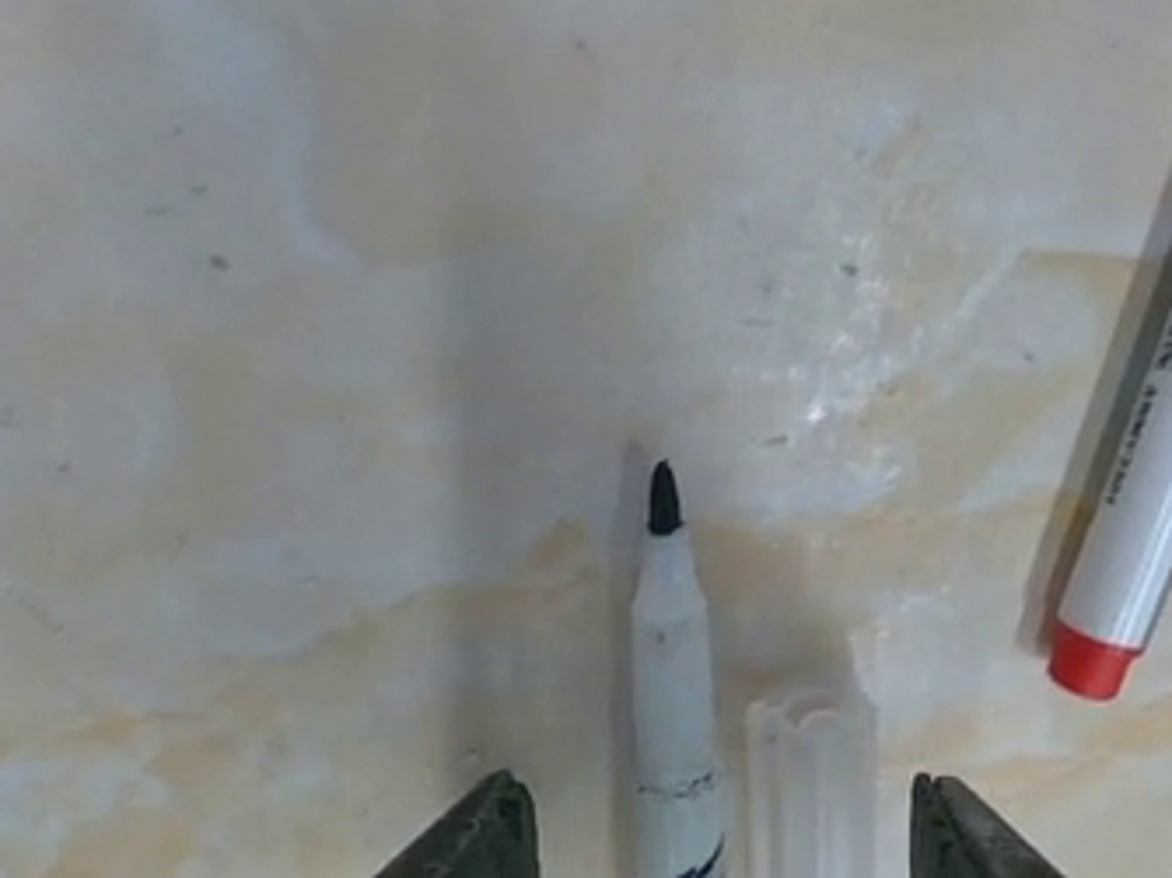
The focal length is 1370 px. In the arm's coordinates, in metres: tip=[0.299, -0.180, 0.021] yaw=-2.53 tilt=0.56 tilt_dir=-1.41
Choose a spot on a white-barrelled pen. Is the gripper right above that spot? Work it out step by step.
White-barrelled pen: pixel (673, 669)
Going straight down, the gripper lands at: (722, 806)
Offset right in the image ≈ -0.005 m
Offset up in the image ≈ 0.017 m
Image right, in the arm's axes = (cos(yaw), sin(yaw)) = (cos(-2.53), sin(-2.53)) = (-0.819, -0.574)
Image up, in the arm's axes = (-sin(yaw), cos(yaw)) = (0.574, -0.819)
Move = offset right × image right + offset up × image up = -0.005 × (-0.819, -0.574) + 0.017 × (0.574, -0.819) = (0.014, -0.011) m
Target = tip + move = (0.299, -0.180) + (0.014, -0.011) = (0.313, -0.191) m
Distance to move = √(0.014² + (-0.011)²) = 0.018 m
Lined up (within 0.02 m)? 0.018 < 0.02, so yes
